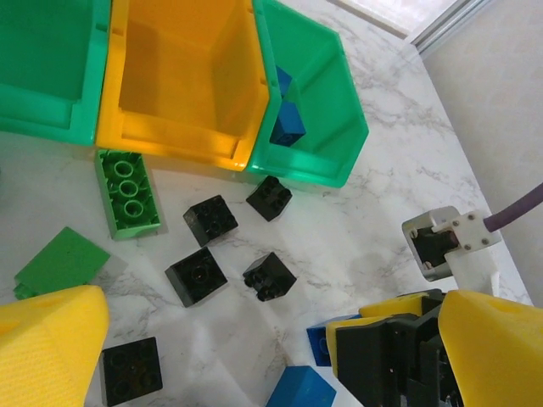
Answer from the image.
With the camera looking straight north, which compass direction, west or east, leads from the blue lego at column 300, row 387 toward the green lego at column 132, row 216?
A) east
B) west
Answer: B
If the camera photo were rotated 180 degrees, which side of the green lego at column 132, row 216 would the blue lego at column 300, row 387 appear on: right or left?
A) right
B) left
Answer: B
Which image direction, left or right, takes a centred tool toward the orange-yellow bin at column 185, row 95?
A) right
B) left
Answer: B
